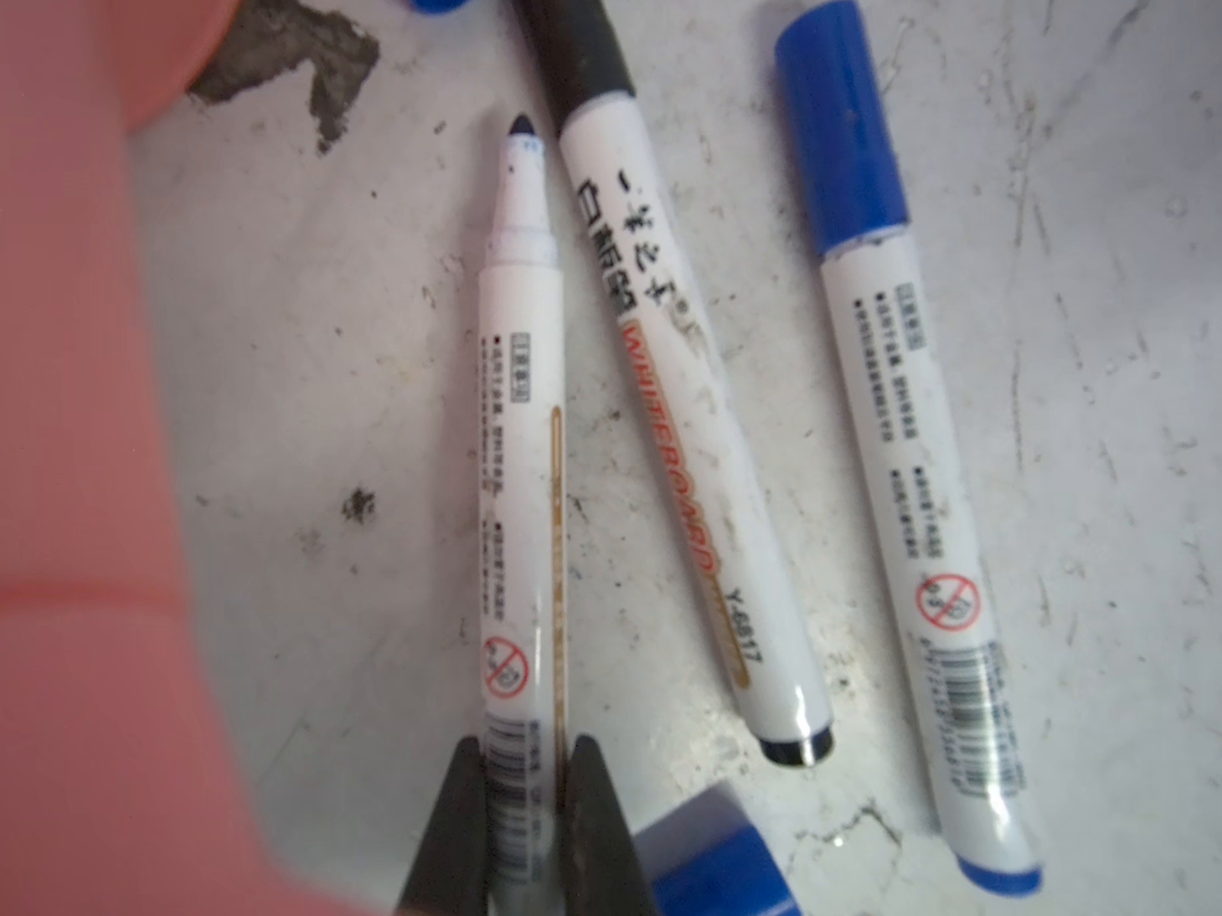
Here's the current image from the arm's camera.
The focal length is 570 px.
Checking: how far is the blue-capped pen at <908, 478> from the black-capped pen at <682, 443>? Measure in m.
0.04
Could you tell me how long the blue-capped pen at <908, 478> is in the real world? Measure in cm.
14
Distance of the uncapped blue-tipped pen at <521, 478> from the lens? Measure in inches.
3
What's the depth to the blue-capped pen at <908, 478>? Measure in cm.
9
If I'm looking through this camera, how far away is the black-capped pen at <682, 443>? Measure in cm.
9
